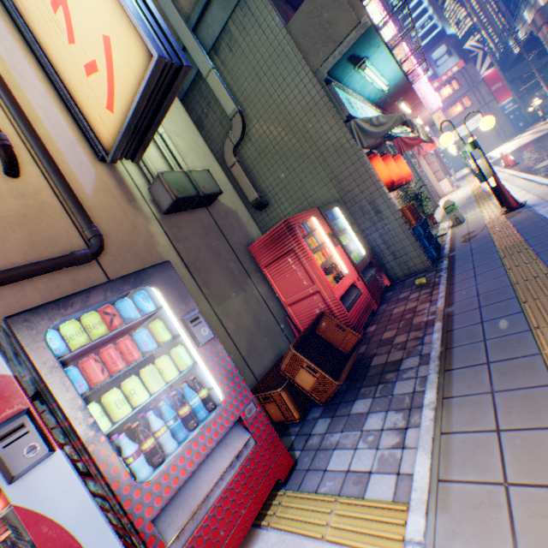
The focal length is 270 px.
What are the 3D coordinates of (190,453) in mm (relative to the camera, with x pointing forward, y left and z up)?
(1839, 560, -1204)

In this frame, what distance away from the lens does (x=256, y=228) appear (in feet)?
16.3

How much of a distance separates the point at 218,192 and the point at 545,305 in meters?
3.92

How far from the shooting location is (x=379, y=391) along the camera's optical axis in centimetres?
267

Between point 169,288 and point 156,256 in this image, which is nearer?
point 169,288

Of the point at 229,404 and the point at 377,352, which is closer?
the point at 229,404

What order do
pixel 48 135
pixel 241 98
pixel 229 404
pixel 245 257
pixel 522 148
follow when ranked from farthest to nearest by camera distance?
pixel 522 148
pixel 241 98
pixel 245 257
pixel 48 135
pixel 229 404

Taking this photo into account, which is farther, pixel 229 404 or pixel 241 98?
pixel 241 98

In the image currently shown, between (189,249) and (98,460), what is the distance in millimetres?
2613

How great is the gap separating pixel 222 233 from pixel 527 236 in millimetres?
4535

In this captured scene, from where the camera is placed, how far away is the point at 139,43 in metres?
2.35

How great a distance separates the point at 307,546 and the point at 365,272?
4233mm

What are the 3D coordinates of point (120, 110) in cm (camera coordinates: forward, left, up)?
(275, 154, 164)

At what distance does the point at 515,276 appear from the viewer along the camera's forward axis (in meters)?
3.17

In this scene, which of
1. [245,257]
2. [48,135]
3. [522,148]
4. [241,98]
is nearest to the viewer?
[48,135]

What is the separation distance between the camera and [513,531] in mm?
1199

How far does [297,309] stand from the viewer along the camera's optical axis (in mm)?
4395

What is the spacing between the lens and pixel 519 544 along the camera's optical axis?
115 centimetres

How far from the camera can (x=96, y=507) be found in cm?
143

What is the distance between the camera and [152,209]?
3.60 m

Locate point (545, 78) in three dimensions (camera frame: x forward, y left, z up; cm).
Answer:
(7206, -7150, 5146)

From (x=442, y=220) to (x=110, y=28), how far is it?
31.5ft

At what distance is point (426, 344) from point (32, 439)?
327 centimetres
